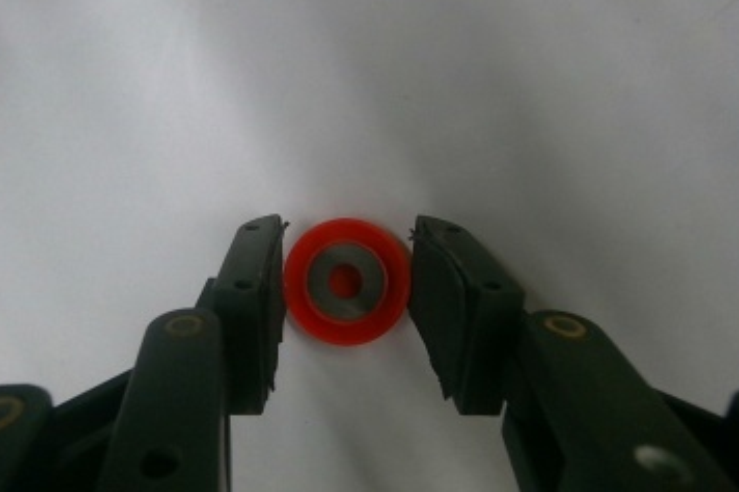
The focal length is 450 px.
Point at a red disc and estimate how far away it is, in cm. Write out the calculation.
Position in the image: (341, 233)
Edge pixels: (285, 282), (409, 282)
Apparent size = 409 − 285 = 124 px
Physical size ≈ 2.5 cm
Depth = focal length × physical size ÷ apparent size = 450 × 2.5 ÷ 124 = 9.1 cm
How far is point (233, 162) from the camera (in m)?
0.115
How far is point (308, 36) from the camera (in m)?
0.114
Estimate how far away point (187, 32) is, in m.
0.117
